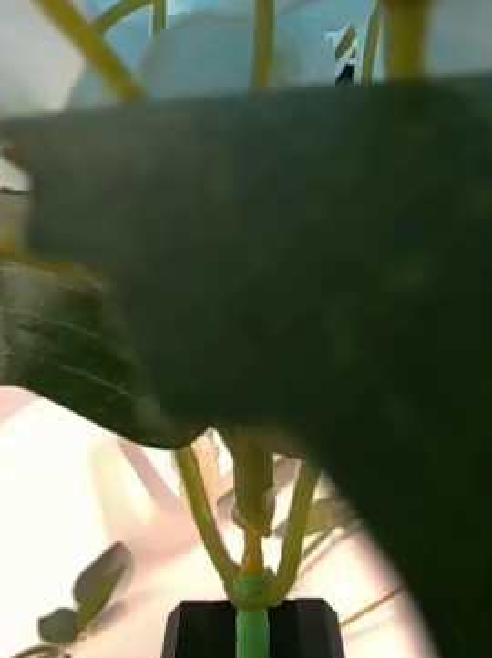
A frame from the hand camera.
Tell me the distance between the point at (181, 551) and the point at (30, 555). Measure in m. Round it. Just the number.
0.19
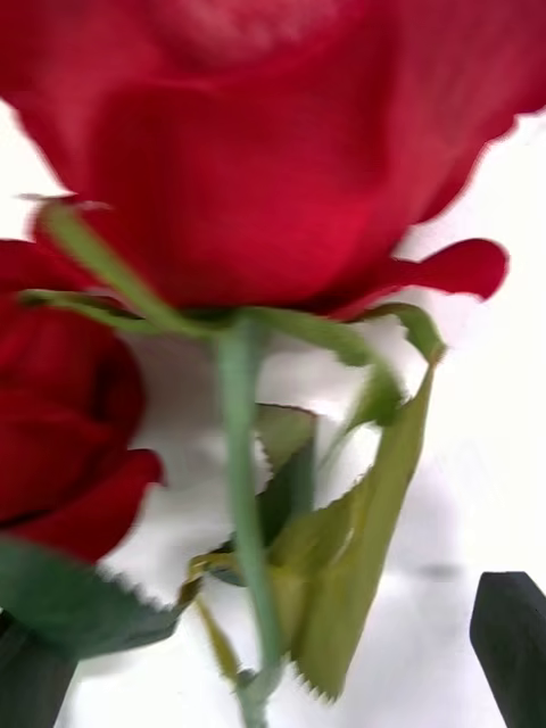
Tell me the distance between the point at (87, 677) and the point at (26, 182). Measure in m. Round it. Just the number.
0.15
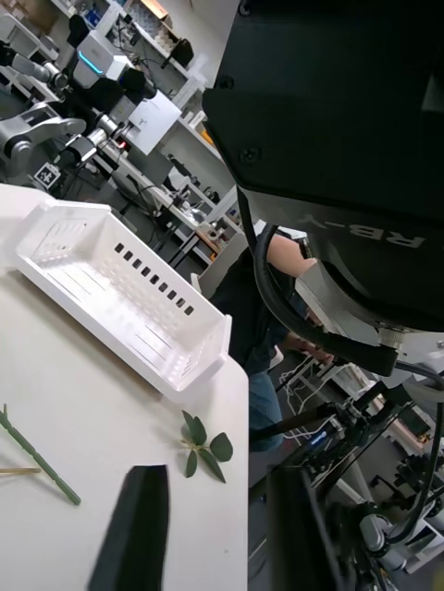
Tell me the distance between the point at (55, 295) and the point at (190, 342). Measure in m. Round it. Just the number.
0.33
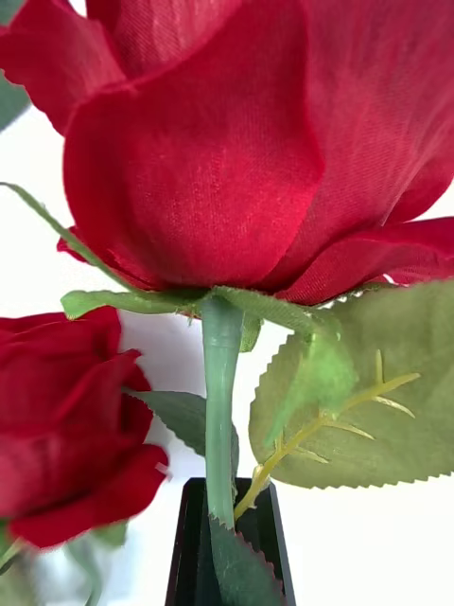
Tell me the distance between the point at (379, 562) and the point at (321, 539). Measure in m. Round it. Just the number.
0.02
